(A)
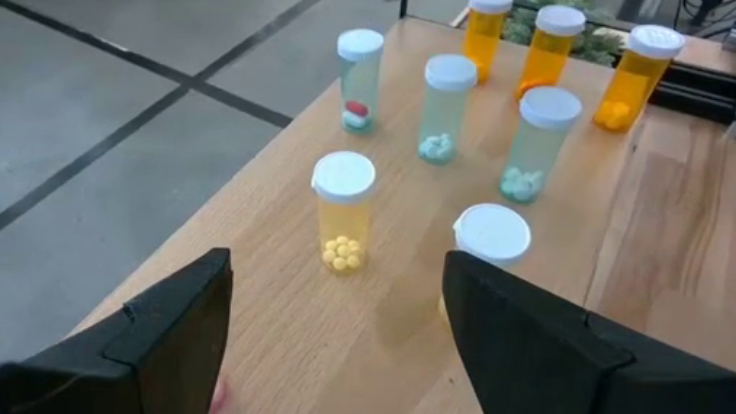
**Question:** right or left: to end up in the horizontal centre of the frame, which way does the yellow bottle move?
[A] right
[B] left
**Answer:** [B]

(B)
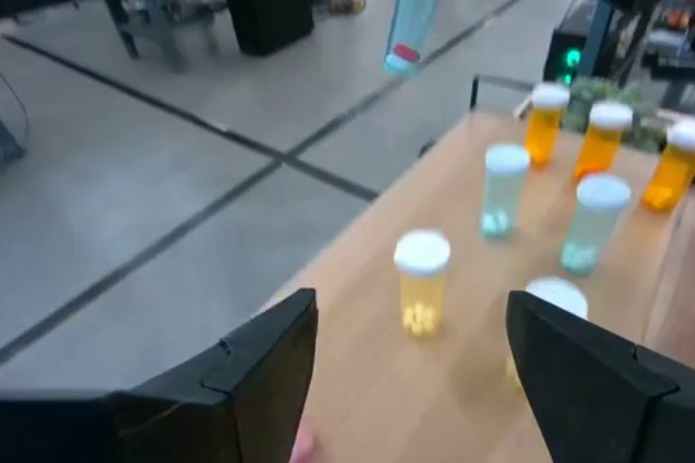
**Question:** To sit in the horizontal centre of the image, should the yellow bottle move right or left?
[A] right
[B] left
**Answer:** [B]

